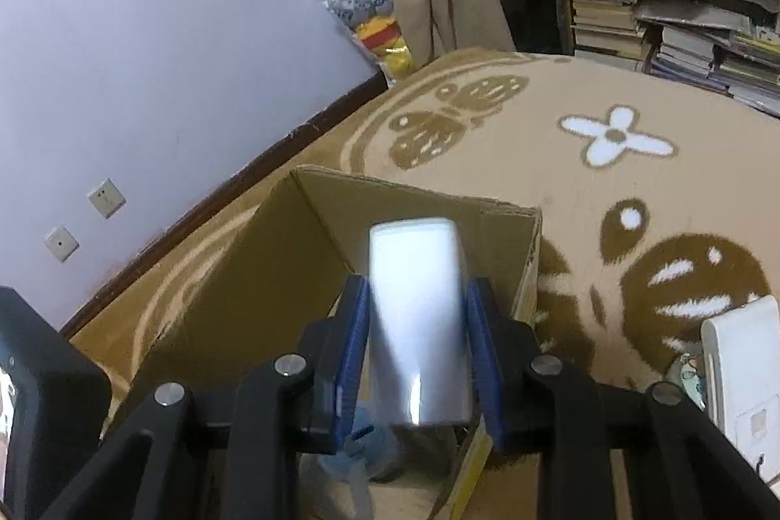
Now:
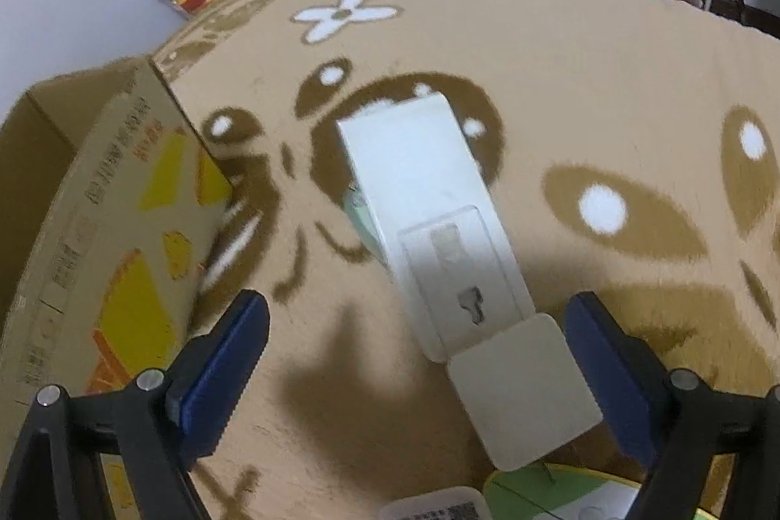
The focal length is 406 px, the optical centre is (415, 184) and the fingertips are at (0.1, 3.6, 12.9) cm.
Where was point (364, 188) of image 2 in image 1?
[722, 382]
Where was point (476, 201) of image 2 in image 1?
[779, 391]
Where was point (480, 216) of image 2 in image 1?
[779, 402]
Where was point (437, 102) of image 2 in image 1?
[769, 308]
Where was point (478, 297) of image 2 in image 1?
[761, 461]
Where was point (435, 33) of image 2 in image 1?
[713, 186]
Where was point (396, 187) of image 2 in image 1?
[742, 381]
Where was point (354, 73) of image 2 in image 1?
[652, 221]
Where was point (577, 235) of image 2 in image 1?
out of view
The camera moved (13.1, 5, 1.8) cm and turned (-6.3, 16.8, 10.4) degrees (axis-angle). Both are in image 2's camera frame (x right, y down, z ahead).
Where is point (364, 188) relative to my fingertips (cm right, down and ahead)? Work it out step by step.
Match in image 1: (722, 382)
Lens distortion: too large to triangulate
Depth ≈ 15.8 cm
Right of the camera = (x − centre x) × depth ÷ focal length = (364 − 415) × 15.8 ÷ 406 = -2.0 cm
Down from the camera = (y − centre y) × depth ÷ focal length = (188 − 184) × 15.8 ÷ 406 = 0.2 cm
Offset = (right, down, depth) − fingertips = (-2.0, 0.2, 15.8) − (0.1, 3.6, 12.9) = (-2.1, -3.4, 2.9) cm
Would the fingertips close on that exact spot? no
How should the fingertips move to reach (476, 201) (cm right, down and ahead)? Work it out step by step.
Match in image 1: (779, 391)
Lens distortion: too large to triangulate
Depth ≈ 16.0 cm
Right of the camera = (x − centre x) × depth ÷ focal length = (476 − 415) × 16.0 ÷ 406 = 2.4 cm
Down from the camera = (y − centre y) × depth ÷ focal length = (201 − 184) × 16.0 ÷ 406 = 0.7 cm
Offset = (right, down, depth) − fingertips = (2.4, 0.7, 16.0) − (0.1, 3.6, 12.9) = (2.3, -2.9, 3.1) cm
Would the fingertips close on that exact spot? no
